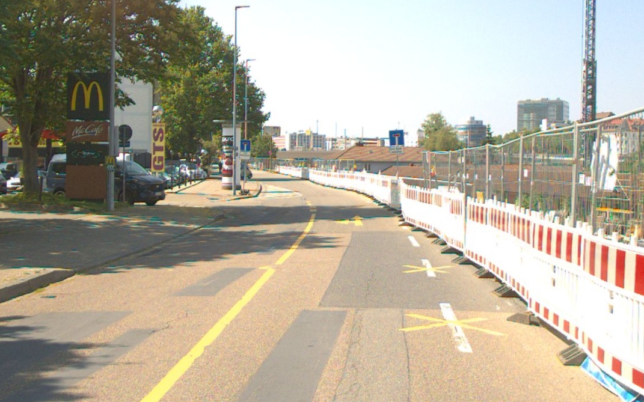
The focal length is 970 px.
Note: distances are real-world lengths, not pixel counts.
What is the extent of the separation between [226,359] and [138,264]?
9154 mm

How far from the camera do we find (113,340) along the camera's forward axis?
29.1 feet

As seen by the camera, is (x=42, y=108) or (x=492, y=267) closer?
(x=492, y=267)

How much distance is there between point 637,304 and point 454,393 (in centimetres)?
137

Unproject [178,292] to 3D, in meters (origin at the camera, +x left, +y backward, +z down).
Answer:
(1.83, -12.40, 1.12)

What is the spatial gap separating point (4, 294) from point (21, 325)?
7.30 feet

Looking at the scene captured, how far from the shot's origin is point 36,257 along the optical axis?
655 inches

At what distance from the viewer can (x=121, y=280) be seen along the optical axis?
45.6 ft

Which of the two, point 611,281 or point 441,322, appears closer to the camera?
point 611,281

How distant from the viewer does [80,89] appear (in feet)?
109

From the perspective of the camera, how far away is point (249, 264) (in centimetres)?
1624

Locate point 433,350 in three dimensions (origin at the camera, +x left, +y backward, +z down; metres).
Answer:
(-0.95, -8.34, 1.21)

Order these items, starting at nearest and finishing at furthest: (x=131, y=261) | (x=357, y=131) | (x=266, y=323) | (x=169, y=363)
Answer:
(x=169, y=363) < (x=266, y=323) < (x=131, y=261) < (x=357, y=131)

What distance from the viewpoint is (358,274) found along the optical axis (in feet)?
46.8

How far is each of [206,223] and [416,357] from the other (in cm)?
2162

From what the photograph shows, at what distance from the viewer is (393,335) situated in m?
9.00

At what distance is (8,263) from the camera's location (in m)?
15.4

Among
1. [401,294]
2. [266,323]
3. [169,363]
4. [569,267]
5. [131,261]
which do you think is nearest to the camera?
[169,363]

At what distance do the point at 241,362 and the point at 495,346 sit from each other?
227cm

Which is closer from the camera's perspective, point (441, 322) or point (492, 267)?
point (441, 322)

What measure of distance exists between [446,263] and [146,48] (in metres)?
21.4

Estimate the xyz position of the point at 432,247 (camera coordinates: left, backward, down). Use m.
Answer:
(-2.22, -19.67, 0.90)

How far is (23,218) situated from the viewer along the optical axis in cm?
2772
